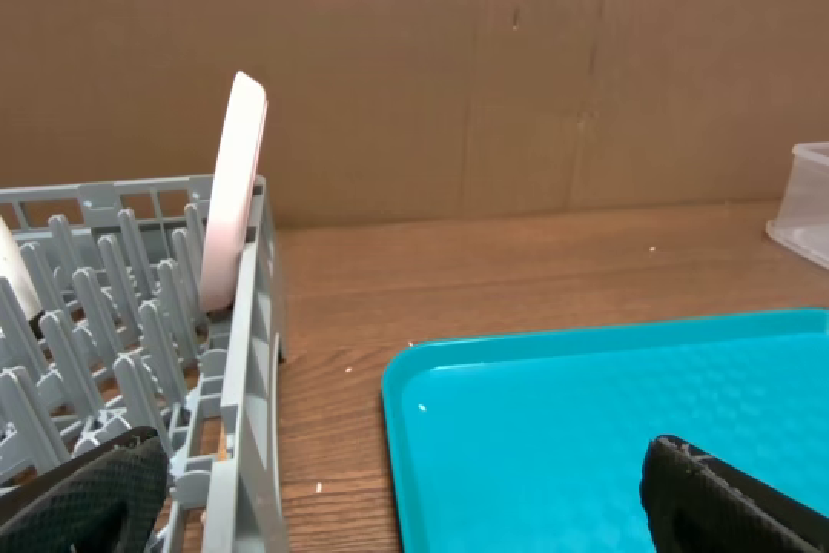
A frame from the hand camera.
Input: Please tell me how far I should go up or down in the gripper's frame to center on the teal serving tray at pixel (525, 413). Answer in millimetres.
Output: 159 down
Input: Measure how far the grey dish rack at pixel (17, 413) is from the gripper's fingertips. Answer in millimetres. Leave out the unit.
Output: 238
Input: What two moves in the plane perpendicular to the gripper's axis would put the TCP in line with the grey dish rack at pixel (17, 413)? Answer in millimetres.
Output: 187 left, 92 down
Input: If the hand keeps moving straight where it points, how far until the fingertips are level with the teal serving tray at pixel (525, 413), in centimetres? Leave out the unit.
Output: 19.2
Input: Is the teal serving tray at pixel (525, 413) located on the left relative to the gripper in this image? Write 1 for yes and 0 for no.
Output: 0
